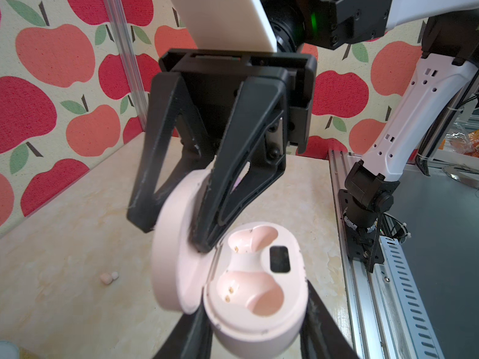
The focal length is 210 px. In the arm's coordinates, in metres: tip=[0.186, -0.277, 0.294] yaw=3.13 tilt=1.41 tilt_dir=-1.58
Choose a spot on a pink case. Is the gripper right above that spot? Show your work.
Pink case: pixel (251, 278)
Going straight down, the gripper lands at: (255, 287)
Error right in the image ≈ -0.002 m
Error up in the image ≈ -0.006 m (measured in the arm's xy plane; from this camera angle, the point appears above the landing spot)
Image right, in the arm's axes = (cos(yaw), sin(yaw)) = (cos(3.13), sin(3.13)) = (-1.000, 0.012)
Image up, in the arm's axes = (-sin(yaw), cos(yaw)) = (-0.012, -1.000)
Move = error right × image right + error up × image up = -0.002 × (-1.000, 0.012) + (-0.006) × (-0.012, -1.000) = (0.002, 0.006) m
New position = tip + move = (0.186, -0.277) + (0.002, 0.006) = (0.188, -0.271) m
Distance to move = √(0.002² + 0.006²) = 0.006 m
Lined up (within 0.02 m)? 0.006 < 0.02, so yes
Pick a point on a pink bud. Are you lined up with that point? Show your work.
Pink bud: pixel (108, 277)
Going straight down, the gripper lands at: (255, 287)
Error right in the image ≈ -0.259 m
Error up in the image ≈ 0.146 m
Image right, in the arm's axes = (cos(yaw), sin(yaw)) = (cos(3.13), sin(3.13)) = (-1.000, 0.012)
Image up, in the arm's axes = (-sin(yaw), cos(yaw)) = (-0.012, -1.000)
Move = error right × image right + error up × image up = -0.259 × (-1.000, 0.012) + 0.146 × (-0.012, -1.000) = (0.257, -0.149) m
New position = tip + move = (0.186, -0.277) + (0.257, -0.149) = (0.443, -0.426) m
Distance to move = √(0.257² + (-0.149)²) = 0.297 m
Lined up (within 0.02 m)? 0.297 ≥ 0.02, so no
